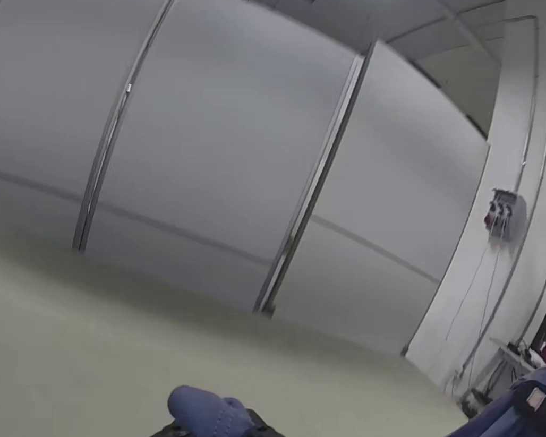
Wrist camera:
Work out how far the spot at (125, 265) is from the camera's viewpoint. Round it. That's 133 centimetres.
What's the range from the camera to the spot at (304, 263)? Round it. Roughly 160 centimetres.
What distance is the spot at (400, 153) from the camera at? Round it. Close to 169 centimetres.
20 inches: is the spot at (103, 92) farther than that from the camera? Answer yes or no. yes
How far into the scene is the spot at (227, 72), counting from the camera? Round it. About 137 centimetres.
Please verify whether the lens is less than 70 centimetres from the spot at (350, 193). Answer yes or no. no
